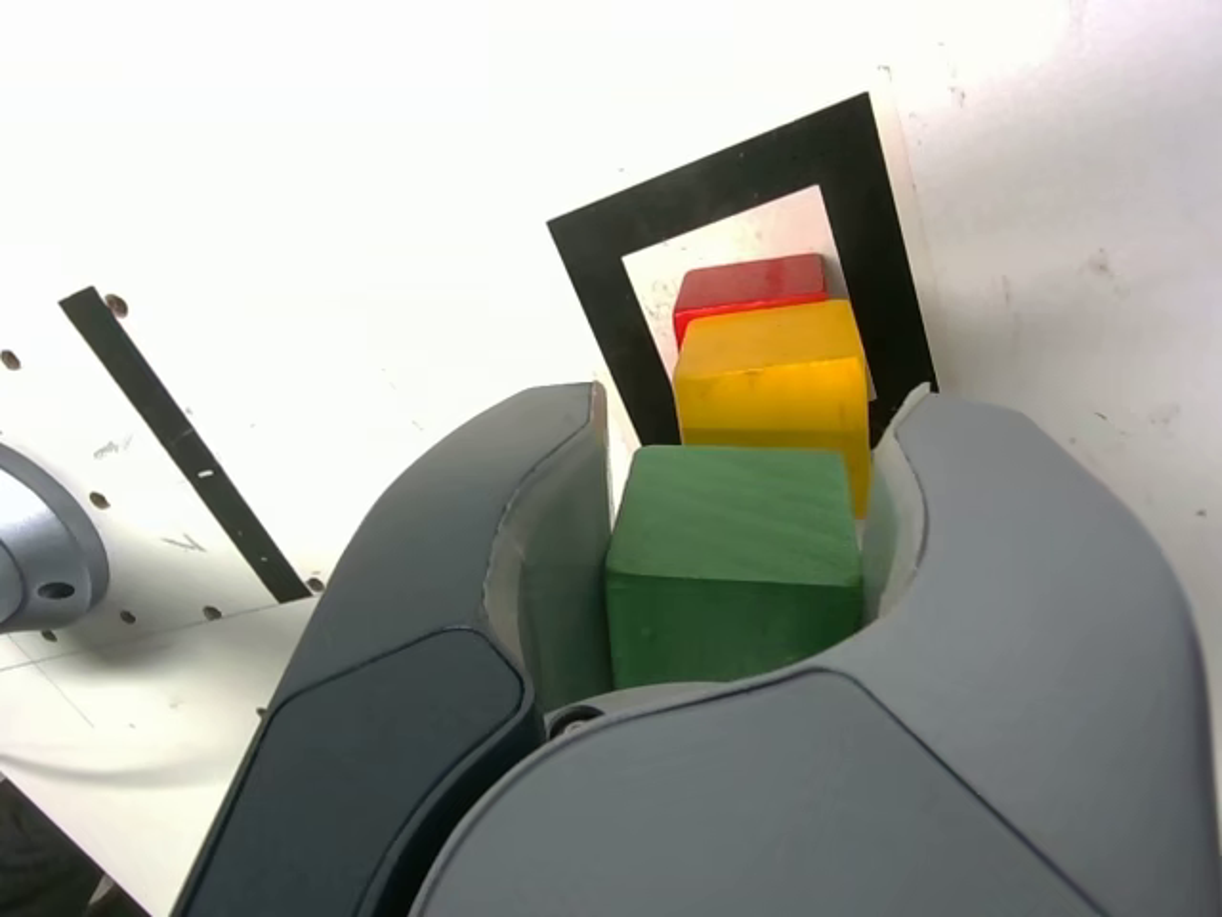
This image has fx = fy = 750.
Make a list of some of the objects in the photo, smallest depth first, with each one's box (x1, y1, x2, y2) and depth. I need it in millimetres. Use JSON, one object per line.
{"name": "yellow wooden block", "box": [674, 300, 871, 518], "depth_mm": 157}
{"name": "red wooden block", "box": [672, 254, 829, 346], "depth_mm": 201}

